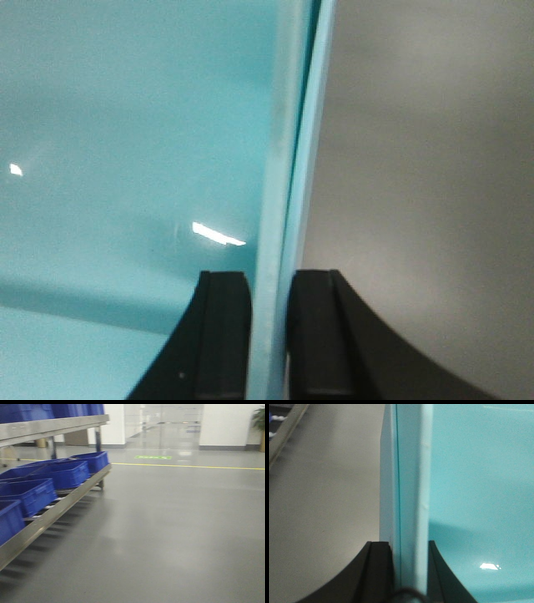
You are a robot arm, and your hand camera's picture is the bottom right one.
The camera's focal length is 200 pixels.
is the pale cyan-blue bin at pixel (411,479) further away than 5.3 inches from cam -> no
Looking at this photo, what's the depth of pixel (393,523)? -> roughly 3.8 inches
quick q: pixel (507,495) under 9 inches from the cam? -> yes
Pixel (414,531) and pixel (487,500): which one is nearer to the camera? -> pixel (414,531)
